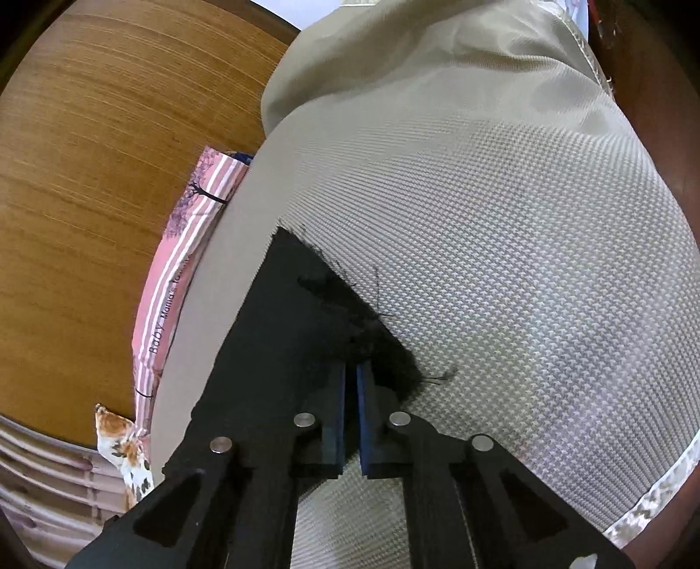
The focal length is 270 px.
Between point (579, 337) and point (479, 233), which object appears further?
point (479, 233)

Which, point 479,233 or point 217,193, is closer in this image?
point 479,233

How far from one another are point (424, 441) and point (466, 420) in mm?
42

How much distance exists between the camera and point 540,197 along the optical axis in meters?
0.096

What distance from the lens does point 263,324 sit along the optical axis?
0.700 ft

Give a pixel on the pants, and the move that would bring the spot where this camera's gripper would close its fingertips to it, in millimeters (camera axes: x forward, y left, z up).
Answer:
(280, 350), offset (58, 49, -1)

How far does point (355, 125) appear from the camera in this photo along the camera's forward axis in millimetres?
230

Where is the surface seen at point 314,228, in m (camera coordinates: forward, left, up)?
(0.213, 0.027, 0.056)

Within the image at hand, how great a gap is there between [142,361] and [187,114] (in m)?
0.587

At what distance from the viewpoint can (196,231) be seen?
0.442m

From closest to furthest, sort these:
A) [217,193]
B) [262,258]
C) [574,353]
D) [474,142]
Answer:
[574,353] < [474,142] < [262,258] < [217,193]

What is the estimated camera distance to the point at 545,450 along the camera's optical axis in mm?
69

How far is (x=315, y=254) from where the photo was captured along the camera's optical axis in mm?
194

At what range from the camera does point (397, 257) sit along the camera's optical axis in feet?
0.483

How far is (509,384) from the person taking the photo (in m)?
0.088

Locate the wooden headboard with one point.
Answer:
[88,175]

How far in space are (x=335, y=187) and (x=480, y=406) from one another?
0.628 ft

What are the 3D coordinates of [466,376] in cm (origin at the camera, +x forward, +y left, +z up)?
(10.3, -4.9, -3.3)

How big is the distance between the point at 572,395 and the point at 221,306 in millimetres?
358
